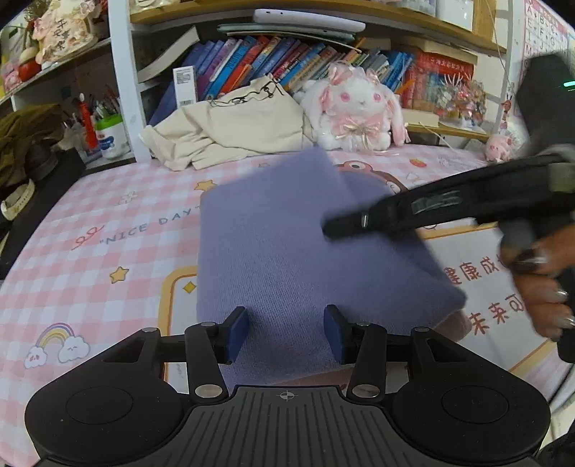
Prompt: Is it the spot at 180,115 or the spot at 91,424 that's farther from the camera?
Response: The spot at 180,115

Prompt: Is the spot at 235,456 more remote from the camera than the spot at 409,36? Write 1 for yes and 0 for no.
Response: 0

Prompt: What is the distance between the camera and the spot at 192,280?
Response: 262mm

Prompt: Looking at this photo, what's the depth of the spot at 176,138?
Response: 463mm

